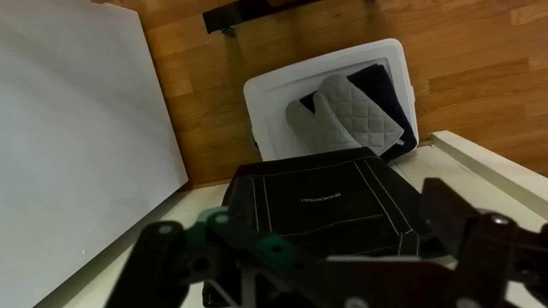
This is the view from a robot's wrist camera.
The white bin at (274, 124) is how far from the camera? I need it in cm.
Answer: The depth is 122.4 cm.
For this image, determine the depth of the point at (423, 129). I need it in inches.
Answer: About 49.8 in.
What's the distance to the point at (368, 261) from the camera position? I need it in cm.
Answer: It's roughly 9.6 cm from the lens.
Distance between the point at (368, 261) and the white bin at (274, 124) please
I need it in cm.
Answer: Somewhere around 113.8 cm.
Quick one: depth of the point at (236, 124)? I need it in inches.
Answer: It's roughly 55.6 in from the lens.
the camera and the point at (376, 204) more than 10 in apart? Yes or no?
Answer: yes
